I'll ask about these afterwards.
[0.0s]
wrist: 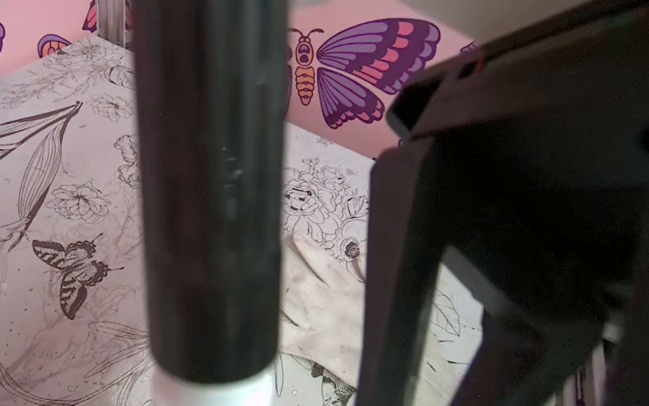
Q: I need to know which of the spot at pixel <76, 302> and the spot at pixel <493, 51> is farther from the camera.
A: The spot at pixel <76, 302> is further.
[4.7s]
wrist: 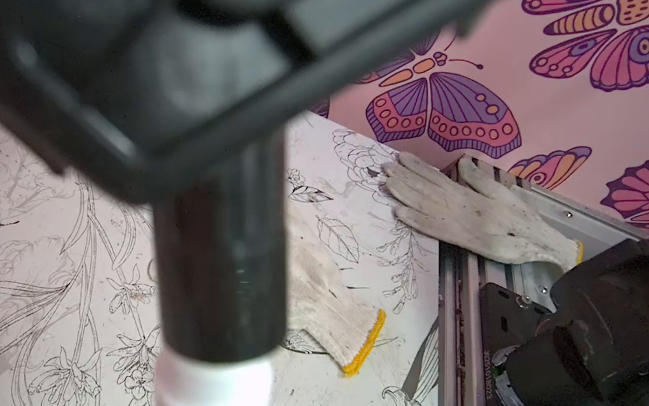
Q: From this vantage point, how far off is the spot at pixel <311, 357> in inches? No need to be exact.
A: Looks like 14 inches.
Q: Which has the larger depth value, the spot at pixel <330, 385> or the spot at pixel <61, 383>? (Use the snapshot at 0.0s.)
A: That's the spot at pixel <330, 385>.
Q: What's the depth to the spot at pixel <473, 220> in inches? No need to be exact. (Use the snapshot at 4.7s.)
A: The camera is 22 inches from the spot at pixel <473, 220>.
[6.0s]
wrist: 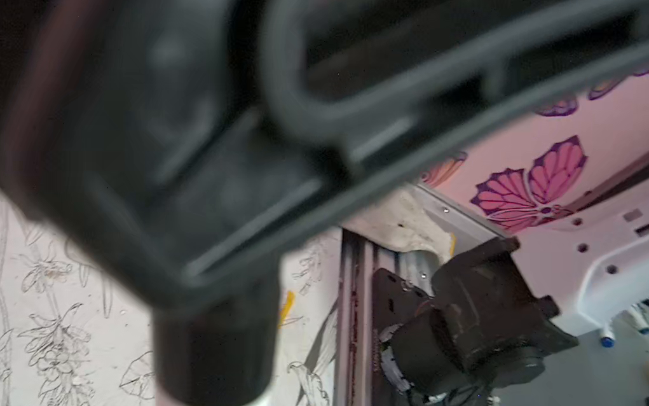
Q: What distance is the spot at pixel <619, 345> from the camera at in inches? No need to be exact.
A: It's roughly 29 inches from the lens.
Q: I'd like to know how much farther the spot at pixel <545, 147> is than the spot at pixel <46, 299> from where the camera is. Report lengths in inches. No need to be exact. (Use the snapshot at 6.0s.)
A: Close to 16 inches.
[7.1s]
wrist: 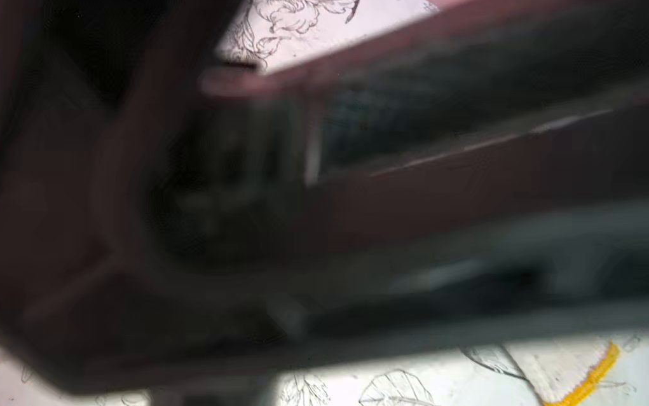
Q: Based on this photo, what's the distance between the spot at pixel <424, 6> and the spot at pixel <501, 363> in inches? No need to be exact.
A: I get 14 inches.
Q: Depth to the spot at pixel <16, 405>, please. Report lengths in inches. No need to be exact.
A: The camera is 7 inches from the spot at pixel <16, 405>.
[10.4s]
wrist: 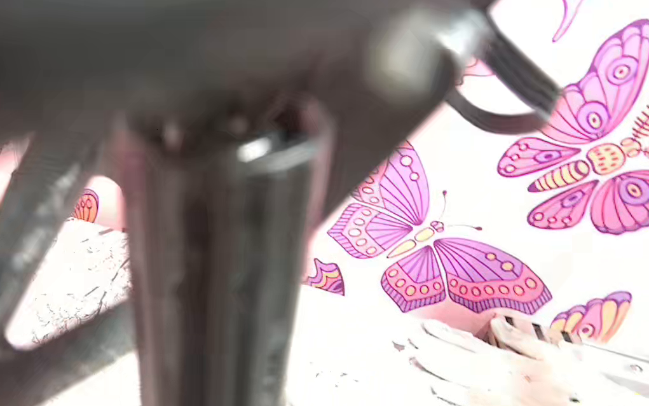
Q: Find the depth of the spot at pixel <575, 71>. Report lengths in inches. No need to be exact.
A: It's roughly 21 inches from the lens.
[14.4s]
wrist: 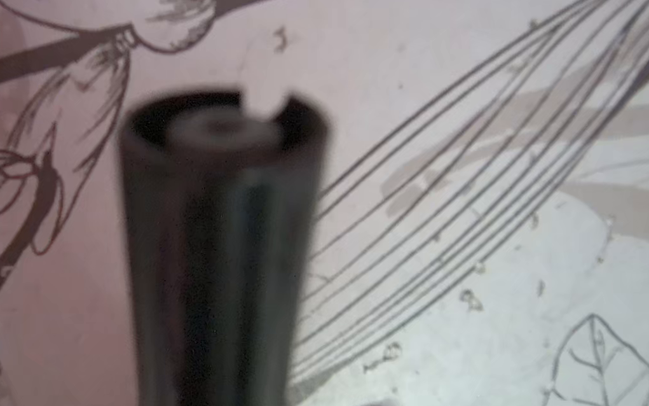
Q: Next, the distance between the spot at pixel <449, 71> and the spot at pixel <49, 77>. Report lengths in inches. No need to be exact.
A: roughly 3 inches
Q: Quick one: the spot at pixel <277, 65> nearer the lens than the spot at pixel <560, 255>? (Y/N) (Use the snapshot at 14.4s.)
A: Y.
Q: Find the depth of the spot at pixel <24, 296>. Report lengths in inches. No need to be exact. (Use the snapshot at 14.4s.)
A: 3 inches.
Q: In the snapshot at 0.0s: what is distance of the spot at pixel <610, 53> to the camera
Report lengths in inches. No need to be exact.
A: Around 3 inches.
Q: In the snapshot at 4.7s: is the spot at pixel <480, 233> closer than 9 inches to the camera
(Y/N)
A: N.
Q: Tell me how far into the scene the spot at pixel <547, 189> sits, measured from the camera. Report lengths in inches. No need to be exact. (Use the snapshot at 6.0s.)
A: About 28 inches from the camera.
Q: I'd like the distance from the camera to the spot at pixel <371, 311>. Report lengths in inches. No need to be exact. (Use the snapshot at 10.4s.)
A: Somewhere near 23 inches.
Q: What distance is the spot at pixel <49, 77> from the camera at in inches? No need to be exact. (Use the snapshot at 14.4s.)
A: Estimated at 3 inches.
